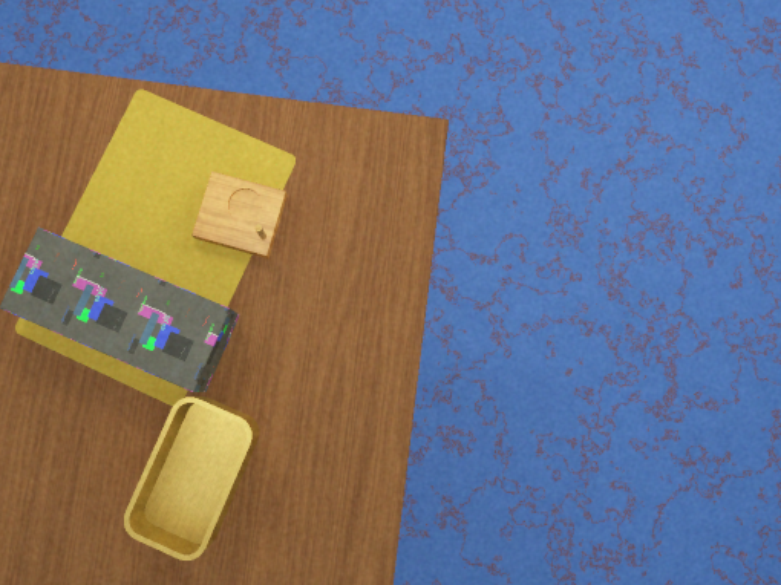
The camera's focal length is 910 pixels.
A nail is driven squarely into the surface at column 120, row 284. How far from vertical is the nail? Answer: 0°
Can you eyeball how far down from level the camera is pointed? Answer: 84°
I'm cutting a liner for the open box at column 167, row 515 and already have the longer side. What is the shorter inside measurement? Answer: 3.3 inches
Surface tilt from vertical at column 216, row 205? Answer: 90°
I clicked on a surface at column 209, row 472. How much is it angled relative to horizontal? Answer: 0°
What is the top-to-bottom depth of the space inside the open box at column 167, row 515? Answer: 2.9 inches
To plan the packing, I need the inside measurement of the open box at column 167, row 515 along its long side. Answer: 5.9 inches
